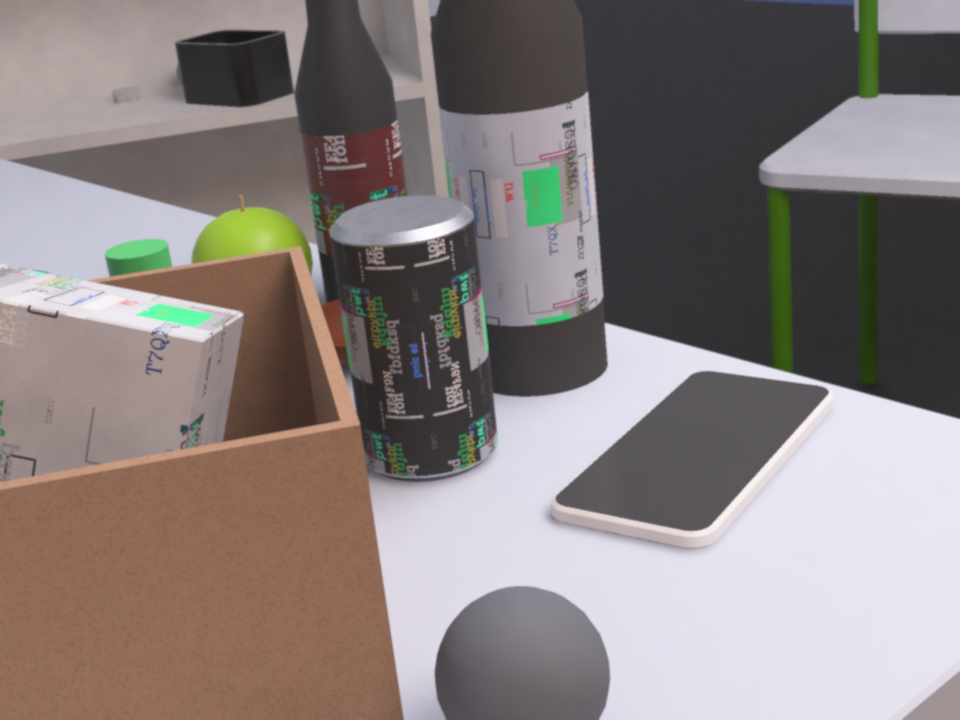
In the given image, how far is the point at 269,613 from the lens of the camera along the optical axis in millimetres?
455

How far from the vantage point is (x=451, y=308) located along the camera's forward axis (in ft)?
2.082

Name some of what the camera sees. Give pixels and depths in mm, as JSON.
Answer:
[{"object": "phone", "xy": [694, 459], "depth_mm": 639}]

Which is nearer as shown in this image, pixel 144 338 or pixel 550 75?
pixel 144 338

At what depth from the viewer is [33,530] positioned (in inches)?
16.87

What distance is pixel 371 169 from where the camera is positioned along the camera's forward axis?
84.9 centimetres

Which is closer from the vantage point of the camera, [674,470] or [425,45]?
[674,470]

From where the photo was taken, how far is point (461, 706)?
0.444 metres

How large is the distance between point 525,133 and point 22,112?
1325 millimetres

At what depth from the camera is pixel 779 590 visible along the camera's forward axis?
1.796 ft

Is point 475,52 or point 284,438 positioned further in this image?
point 475,52

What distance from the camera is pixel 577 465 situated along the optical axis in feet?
2.178

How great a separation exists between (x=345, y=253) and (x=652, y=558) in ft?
0.621

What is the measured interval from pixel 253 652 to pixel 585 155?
347mm

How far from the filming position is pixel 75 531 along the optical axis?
431mm

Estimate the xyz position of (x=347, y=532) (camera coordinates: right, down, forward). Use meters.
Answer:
(-0.042, 0.055, 0.451)

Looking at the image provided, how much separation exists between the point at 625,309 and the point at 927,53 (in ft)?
7.773

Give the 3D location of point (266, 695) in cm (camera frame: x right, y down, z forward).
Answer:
(-7.0, 11.0, 46.5)
